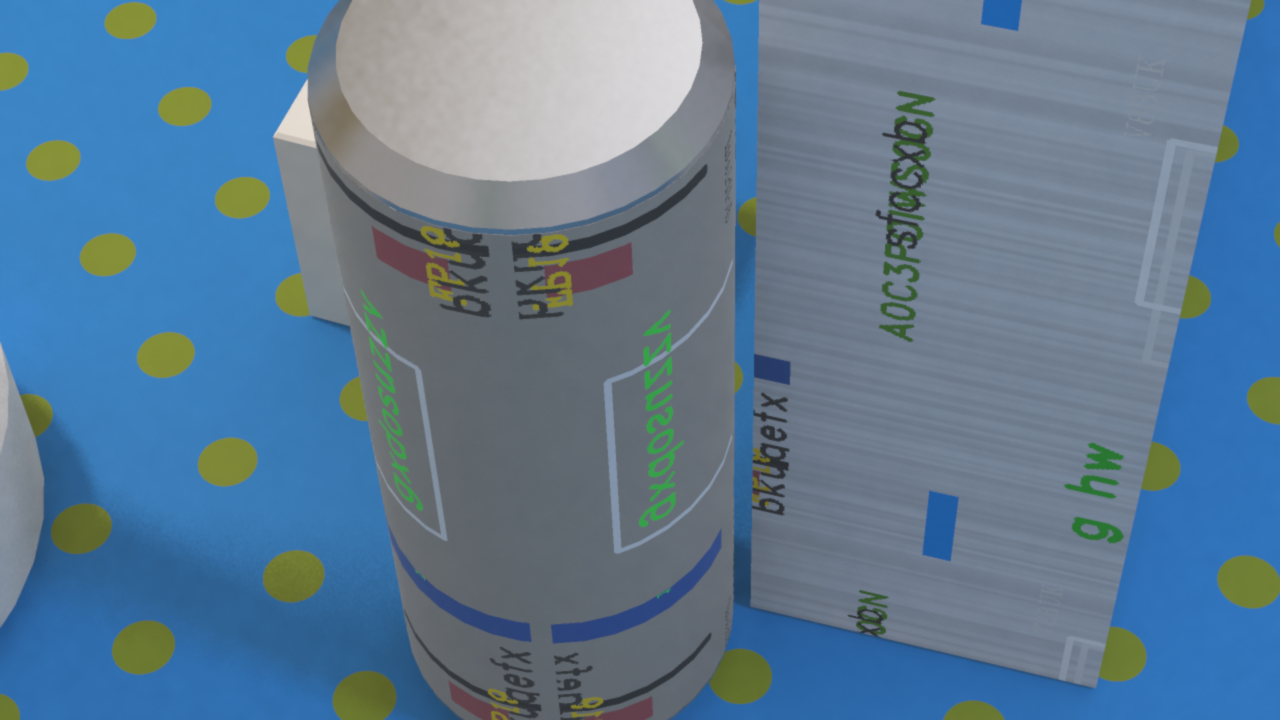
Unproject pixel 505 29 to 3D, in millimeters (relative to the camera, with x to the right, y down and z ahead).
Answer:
(-17, -41, 315)

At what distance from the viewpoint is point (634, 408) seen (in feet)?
1.10

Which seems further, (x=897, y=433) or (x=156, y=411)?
(x=156, y=411)

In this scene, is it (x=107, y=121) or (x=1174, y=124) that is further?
(x=107, y=121)

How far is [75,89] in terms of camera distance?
0.50m

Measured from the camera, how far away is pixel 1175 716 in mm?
406

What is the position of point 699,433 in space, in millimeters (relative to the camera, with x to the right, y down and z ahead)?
(8, 10, 351)

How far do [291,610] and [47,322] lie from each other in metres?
0.08

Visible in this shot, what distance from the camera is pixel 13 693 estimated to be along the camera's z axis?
0.41 m

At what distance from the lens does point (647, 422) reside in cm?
33.8

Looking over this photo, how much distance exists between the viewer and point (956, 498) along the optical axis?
0.38m

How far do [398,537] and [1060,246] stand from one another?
0.11 metres

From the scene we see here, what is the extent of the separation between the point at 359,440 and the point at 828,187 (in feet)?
0.45

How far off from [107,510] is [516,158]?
162 millimetres

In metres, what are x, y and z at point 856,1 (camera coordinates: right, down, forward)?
(0.026, -0.043, 0.306)

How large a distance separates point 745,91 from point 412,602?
0.15 m

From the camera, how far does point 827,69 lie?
31.6cm

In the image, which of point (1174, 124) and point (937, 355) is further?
point (937, 355)

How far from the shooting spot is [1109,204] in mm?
320

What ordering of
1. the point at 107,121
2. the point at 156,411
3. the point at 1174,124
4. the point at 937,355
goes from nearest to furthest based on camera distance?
1. the point at 1174,124
2. the point at 937,355
3. the point at 156,411
4. the point at 107,121

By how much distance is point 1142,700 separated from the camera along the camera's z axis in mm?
408

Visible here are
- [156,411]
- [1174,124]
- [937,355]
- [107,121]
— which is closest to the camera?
[1174,124]

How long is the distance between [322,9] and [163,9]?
3.2 cm
